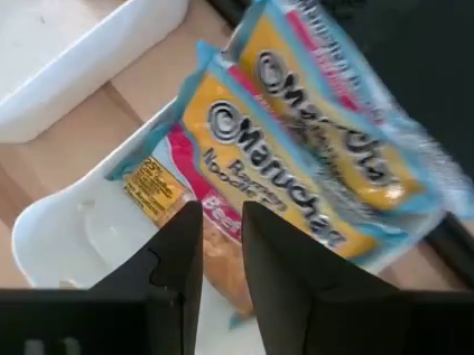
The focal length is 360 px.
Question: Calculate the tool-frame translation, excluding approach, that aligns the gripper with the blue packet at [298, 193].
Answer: right by 0.044 m; down by 0.025 m

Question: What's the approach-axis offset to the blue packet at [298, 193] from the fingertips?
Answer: 0.067 m

